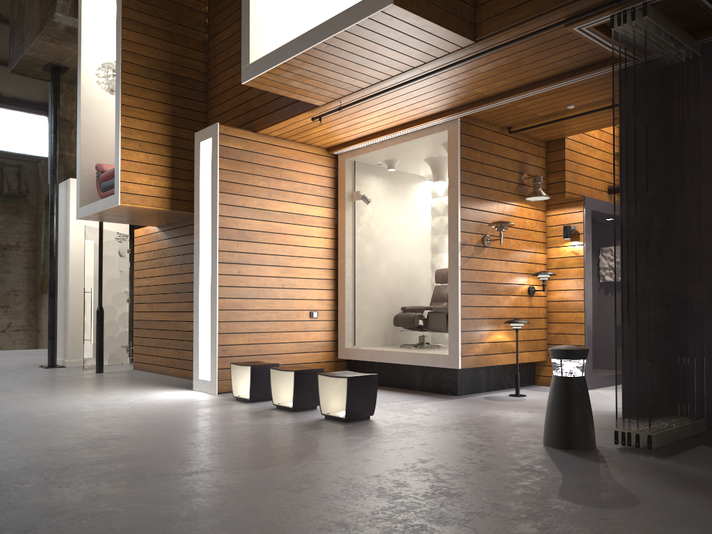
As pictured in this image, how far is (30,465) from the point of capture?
3.72 meters

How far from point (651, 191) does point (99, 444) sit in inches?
163

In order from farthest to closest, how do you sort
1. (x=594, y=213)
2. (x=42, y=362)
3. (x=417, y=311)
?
(x=42, y=362) → (x=417, y=311) → (x=594, y=213)

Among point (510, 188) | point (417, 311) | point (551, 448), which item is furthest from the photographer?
point (417, 311)

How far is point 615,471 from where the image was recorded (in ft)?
11.7

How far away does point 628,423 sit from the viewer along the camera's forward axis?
13.6 feet

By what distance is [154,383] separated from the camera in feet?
26.3

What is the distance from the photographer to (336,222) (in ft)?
26.7

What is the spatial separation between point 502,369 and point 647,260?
3.47 m

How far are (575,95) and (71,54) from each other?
8.00 metres

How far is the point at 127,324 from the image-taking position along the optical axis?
1099cm

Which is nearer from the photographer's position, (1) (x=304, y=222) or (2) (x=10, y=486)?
(2) (x=10, y=486)

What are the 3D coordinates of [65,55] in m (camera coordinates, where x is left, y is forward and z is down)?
(4.70, 9.97, -3.91)

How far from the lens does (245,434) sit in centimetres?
468

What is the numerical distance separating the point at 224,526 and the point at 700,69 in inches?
185

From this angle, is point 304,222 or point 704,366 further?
point 304,222

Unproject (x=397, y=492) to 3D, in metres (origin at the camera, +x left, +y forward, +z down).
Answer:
(-0.21, 3.16, 1.00)

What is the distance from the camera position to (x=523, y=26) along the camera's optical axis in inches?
182

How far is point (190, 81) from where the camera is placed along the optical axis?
8064 mm

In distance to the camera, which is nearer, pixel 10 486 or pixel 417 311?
pixel 10 486

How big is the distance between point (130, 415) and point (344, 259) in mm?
3462

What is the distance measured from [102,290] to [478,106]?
6318 millimetres

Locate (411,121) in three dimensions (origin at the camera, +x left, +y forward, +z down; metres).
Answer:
(-0.62, 6.90, -1.98)
